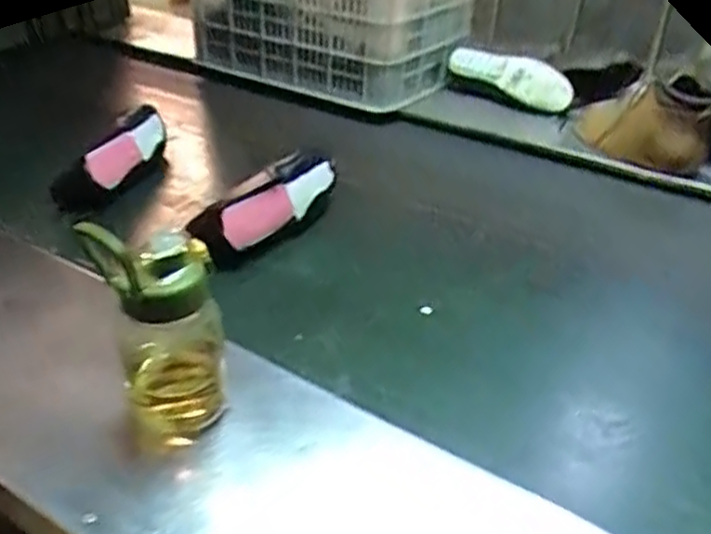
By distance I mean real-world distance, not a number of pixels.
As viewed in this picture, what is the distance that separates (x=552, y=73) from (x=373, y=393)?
35.21 inches

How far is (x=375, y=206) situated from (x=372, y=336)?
267 mm

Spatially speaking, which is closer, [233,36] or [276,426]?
[276,426]

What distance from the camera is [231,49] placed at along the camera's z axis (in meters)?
1.529

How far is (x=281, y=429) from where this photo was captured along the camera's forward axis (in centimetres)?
63.8

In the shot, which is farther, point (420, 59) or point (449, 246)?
point (420, 59)

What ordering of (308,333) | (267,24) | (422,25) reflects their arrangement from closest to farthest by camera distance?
(308,333), (422,25), (267,24)

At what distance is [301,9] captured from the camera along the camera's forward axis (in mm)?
1457

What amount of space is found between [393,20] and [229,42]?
422mm

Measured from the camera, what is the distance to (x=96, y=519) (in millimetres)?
560

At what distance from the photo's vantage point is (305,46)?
4.944 feet

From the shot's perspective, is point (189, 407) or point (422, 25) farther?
point (422, 25)

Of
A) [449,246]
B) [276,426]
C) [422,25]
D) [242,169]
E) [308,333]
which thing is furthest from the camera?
[422,25]

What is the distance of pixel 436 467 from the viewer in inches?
23.32

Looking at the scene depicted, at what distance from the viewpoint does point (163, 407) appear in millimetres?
640

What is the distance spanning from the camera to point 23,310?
2.700 ft

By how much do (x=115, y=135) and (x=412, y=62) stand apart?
57.3cm

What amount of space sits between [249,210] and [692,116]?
0.724 m

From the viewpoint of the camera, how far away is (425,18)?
1315 mm

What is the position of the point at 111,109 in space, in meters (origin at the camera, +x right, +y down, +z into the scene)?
(-0.379, -0.245, 1.109)

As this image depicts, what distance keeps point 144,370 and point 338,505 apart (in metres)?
0.212

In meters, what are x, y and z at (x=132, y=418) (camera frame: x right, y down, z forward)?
(-0.200, 0.135, 0.640)

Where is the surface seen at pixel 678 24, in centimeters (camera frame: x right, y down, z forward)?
(71.2, -53.3, 160.9)
